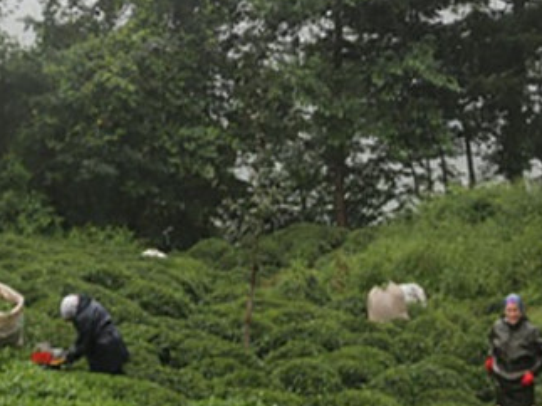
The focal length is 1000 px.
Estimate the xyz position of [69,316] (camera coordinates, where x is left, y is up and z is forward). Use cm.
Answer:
(178, -100, 879)

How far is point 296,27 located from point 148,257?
7.50m

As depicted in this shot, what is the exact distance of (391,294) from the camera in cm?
1388

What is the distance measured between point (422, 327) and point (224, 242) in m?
8.51

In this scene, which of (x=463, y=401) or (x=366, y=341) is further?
(x=366, y=341)

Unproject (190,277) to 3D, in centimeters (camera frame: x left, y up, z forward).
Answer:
(134, -124, 1656)

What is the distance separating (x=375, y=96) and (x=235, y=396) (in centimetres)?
1407

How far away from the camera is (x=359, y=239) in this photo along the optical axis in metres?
19.7

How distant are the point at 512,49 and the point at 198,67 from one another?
7549 millimetres

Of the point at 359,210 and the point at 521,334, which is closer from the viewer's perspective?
the point at 521,334

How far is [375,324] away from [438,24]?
1310 cm

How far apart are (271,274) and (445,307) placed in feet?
16.3

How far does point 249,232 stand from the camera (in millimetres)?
19973

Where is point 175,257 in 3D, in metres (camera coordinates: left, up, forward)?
(1.85, -1.05, 19.26)

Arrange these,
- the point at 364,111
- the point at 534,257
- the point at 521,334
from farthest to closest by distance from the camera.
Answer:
1. the point at 364,111
2. the point at 534,257
3. the point at 521,334

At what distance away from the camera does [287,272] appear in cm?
1832

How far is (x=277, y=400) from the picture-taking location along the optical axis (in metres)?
8.93

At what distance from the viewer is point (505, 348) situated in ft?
27.7

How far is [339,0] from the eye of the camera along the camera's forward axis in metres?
22.0

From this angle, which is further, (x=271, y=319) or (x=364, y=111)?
(x=364, y=111)

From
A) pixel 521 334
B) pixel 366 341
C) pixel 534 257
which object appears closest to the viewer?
pixel 521 334

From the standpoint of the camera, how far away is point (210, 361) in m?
10.6

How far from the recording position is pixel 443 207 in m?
18.4
